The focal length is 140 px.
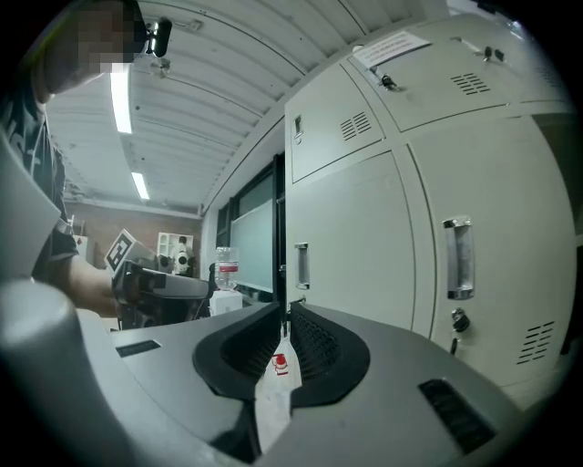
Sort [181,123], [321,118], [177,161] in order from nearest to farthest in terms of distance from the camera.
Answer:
1. [321,118]
2. [181,123]
3. [177,161]

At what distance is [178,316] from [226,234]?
3061mm

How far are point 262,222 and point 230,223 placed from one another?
1314 millimetres

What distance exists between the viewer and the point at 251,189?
8.106 feet

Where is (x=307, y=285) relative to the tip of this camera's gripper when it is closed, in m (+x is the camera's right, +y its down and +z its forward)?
(0.049, 0.062, 0.197)

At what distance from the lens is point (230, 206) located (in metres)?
2.99

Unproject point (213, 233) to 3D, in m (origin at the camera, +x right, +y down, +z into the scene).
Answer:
(-2.054, -0.049, 3.485)

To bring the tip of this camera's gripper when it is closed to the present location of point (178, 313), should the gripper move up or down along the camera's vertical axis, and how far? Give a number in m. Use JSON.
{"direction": "down", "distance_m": 0.056}

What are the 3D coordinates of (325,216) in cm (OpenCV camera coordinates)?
(7.9, -3.9, 28.9)

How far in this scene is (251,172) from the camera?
2.16m

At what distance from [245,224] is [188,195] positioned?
236.1 cm

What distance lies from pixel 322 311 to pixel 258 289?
2041 millimetres

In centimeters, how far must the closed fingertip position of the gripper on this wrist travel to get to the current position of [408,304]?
19.8

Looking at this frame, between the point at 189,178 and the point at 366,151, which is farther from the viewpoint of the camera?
the point at 189,178

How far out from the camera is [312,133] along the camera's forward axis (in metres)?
0.34

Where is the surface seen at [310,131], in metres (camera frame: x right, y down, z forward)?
(0.063, -0.306, 0.352)

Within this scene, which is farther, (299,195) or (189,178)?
(189,178)

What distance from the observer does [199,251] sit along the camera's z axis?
384.9cm

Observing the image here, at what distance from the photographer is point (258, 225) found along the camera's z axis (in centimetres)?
205.1

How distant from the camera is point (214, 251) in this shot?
3.41 metres

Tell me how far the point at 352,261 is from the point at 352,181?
6.08 inches

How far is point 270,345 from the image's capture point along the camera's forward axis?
0.09m

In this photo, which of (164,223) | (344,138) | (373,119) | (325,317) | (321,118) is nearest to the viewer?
(325,317)

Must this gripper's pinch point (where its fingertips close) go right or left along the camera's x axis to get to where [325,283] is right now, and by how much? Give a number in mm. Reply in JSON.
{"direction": "right", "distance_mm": 82}

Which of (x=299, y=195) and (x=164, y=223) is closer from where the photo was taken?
(x=299, y=195)

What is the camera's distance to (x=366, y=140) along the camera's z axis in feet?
0.75

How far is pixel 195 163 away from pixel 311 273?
9.542ft
